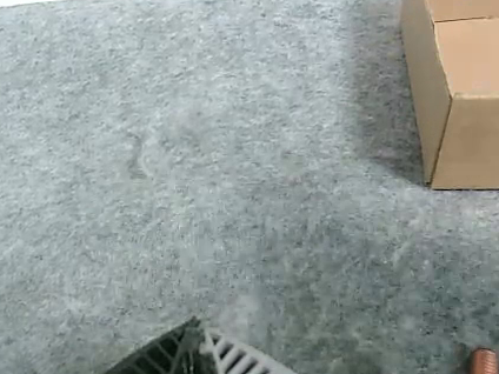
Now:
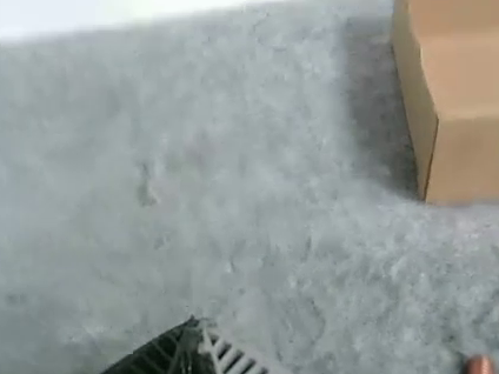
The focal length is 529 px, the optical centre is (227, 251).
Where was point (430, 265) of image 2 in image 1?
[434, 252]
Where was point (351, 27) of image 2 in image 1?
[359, 7]
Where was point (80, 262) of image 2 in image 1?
[65, 239]
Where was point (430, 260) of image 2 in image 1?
[434, 247]
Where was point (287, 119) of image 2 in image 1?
[288, 98]
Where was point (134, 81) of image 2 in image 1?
[129, 54]
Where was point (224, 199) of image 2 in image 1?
[219, 178]
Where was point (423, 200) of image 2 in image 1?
[428, 186]
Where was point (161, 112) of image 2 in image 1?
[156, 86]
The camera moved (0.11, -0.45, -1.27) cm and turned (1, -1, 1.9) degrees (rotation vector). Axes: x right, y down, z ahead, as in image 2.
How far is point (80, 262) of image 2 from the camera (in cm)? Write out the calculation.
Same point in image 1: (65, 239)
Lens distortion: small
With the camera's turn undone = (65, 239) rotated by (-1, 1, -1.9) degrees = (75, 253)
Shift in y = 253 − 262 = -9 px, too small to triangulate
Depth ≈ 27.5 cm
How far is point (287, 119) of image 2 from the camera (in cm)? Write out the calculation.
Same point in image 1: (288, 98)
Lens distortion: small
With the camera's turn undone = (288, 98) rotated by (-1, 1, -1.9) degrees = (292, 106)
Shift in y = 106 − 119 = -13 px
Pixels from centre = 106 − 251 = -145 px
Depth = (focal length × move down − pixels from centre × move ahead) / shift = (529 × (-0.45) − (-145) × (-1.27)) / (-13) = (-238.05 − 184.15) / (-13) = -422.2 / (-13) = 32.5 cm
